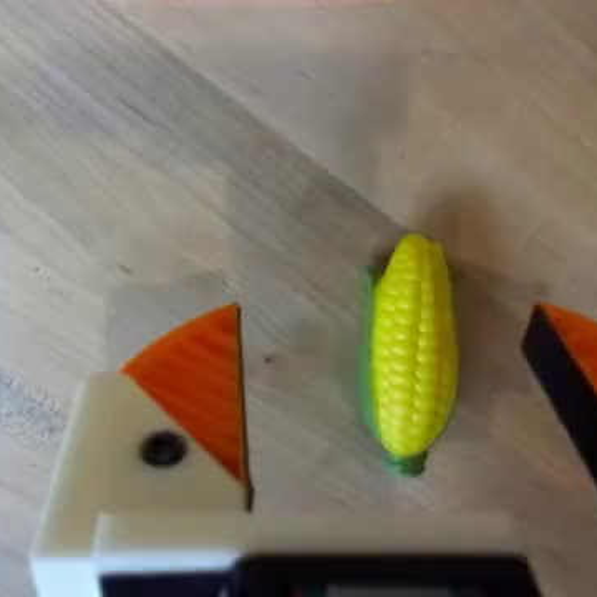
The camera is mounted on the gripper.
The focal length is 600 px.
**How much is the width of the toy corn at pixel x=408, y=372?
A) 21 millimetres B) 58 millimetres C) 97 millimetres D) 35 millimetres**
D

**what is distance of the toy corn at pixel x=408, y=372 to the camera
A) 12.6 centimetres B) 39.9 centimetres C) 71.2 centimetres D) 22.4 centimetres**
D

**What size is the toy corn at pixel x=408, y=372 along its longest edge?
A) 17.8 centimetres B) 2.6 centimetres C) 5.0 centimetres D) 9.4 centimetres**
D

